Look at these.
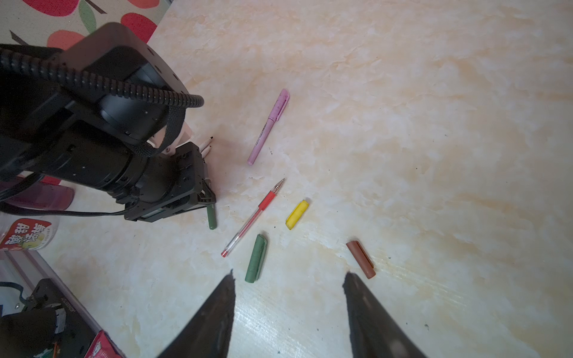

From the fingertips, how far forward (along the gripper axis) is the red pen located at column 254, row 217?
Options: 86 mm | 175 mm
175 mm
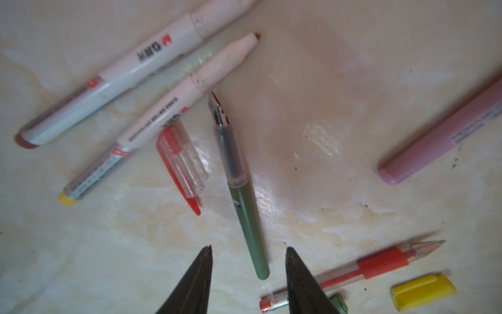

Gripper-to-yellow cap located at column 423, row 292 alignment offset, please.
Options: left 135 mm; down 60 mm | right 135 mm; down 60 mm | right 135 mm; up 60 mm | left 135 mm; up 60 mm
right 135 mm; down 60 mm
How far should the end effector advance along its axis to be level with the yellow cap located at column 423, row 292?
12 mm
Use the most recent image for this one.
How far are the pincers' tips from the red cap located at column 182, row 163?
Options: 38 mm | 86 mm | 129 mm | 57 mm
57 mm
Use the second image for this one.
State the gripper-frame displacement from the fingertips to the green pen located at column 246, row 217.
right 0 mm; up 12 mm; forward 13 mm
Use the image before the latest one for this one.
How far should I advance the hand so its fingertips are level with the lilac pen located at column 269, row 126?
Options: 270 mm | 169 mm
270 mm
